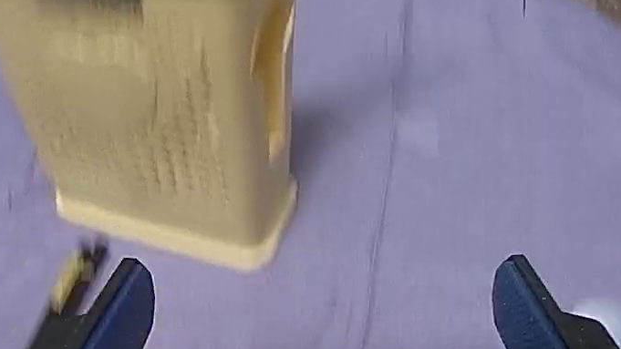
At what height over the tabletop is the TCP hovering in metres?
Approximately 0.117 metres
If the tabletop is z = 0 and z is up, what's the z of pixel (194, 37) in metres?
Approximately 0.128 metres
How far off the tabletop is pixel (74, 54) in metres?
Approximately 0.114 metres
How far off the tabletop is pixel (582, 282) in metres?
Approximately 0.000 metres
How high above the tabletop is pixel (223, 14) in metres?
Approximately 0.138 metres
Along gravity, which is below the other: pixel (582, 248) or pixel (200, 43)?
Pixel (582, 248)
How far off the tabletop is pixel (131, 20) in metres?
Approximately 0.133 metres
